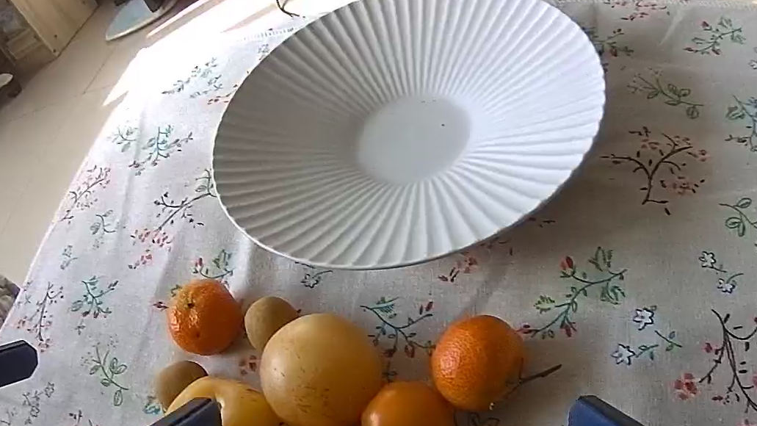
Input: If I poke the left side of the large yellow-orange fruit at pixel (319, 364), as seen in the image, does it move closer to the tangerine at pixel (205, 318)?
Output: no
Input: As a shutter curtain closes across the frame starting from the right, which is hidden last, the tangerine at pixel (205, 318) or the large yellow-orange fruit at pixel (319, 364)?
Output: the tangerine
